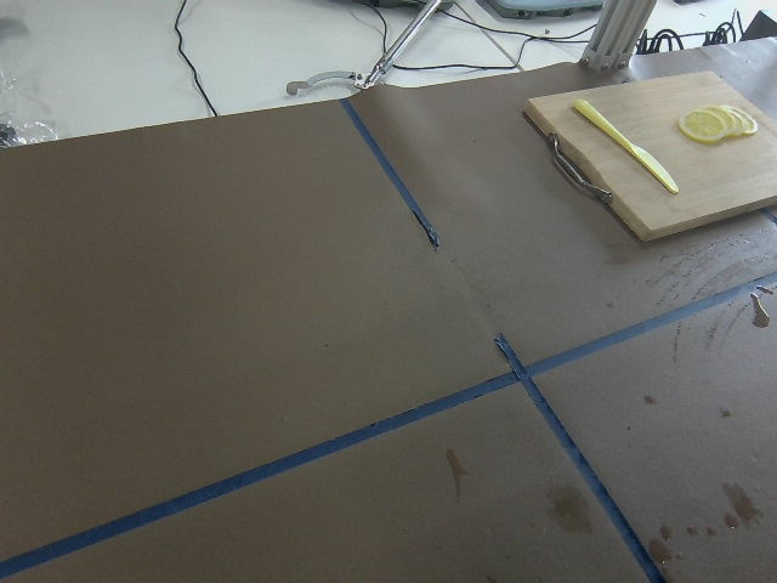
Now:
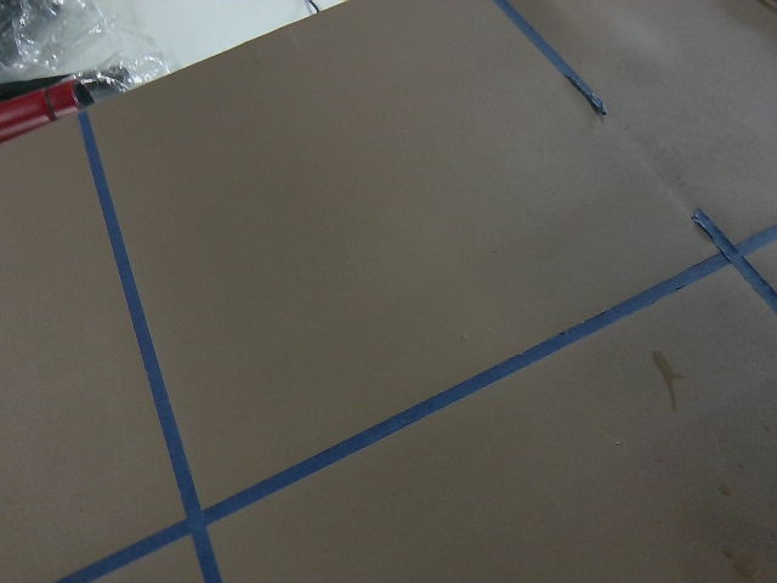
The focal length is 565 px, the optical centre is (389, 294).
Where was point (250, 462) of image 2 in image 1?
[41, 522]
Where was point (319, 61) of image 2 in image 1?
[202, 158]
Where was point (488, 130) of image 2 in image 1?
[340, 242]
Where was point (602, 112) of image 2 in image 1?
[436, 244]
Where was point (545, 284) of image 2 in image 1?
[366, 380]
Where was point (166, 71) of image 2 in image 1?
[55, 138]
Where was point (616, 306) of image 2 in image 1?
[422, 406]
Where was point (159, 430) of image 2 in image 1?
out of view
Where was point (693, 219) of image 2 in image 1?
[495, 341]
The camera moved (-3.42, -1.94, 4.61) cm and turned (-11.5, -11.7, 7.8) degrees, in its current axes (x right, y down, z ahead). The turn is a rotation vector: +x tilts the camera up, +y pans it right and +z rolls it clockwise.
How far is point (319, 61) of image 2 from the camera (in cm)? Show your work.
Same point in image 1: (202, 158)
Lens distortion: small
With the camera's turn undone = (202, 158) rotated by (11.5, 11.7, -7.8) degrees = (291, 61)
Disparity in x = 291 - 319 = -28 px
Pixels from centre = 291 - 389 = -98 px
Depth = (focal length * move right - pixels from centre * move ahead) / disparity = (565 * (-3.42) - (-98) * 4.61) / (-28) = (-1932.3 - (-451.78)) / (-28) = -1480.52 / (-28) = 52.9 cm
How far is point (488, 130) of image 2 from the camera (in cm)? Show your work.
Same point in image 1: (340, 242)
Lens distortion: small
With the camera's turn undone = (340, 242) rotated by (11.5, 11.7, -7.8) degrees = (441, 123)
Disparity in x = 441 - 488 = -47 px
Pixels from centre = 441 - 389 = 52 px
Depth = (focal length * move right - pixels from centre * move ahead) / disparity = (565 * (-3.42) - 52 * 4.61) / (-47) = (-1932.3 - 239.72) / (-47) = -2172.02 / (-47) = 46.2 cm
